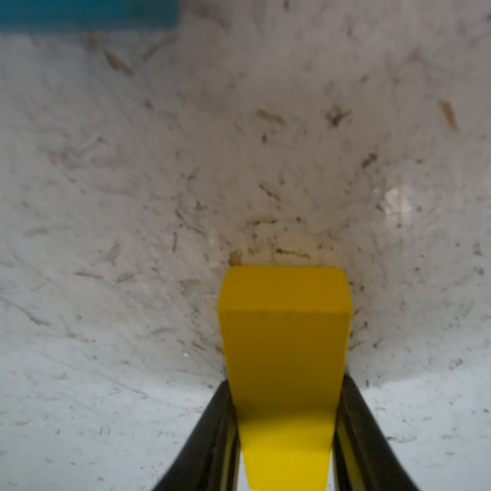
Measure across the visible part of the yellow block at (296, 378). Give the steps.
Physical size ≈ 3.0 cm
Edge pixels: (228, 378), (342, 378)
Size in pixels = 342 - 228 = 114 px
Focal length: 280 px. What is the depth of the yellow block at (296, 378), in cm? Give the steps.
Distance from the camera = focal length * physical size / size in pixels = 280 * 3.0 / 114 = 7.4 cm
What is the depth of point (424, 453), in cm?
11.5
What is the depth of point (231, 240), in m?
0.07
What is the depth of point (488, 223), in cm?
6.5
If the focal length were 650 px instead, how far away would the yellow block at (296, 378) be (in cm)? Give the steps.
Distance from the camera = focal length * physical size / size in pixels = 650 * 3.0 / 114 = 17.1 cm
